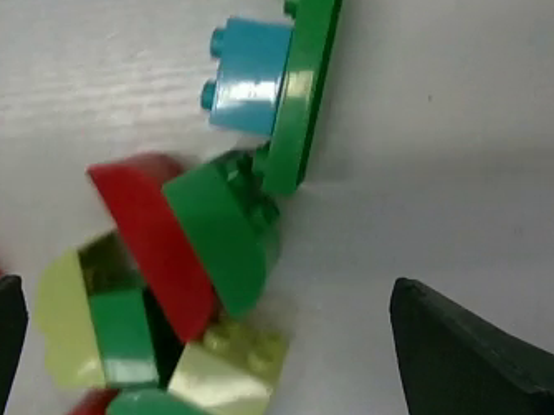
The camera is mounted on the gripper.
(1) How about the yellow-green lego @ (229,369), does it exceed 0.7 inches across? True or false?
Solution: true
(2) What depth would a depth sensor at the camera report for the red lego @ (129,182)? Roughly is fine. Tell me briefly.
Solution: The red lego @ (129,182) sits about 8 inches away.
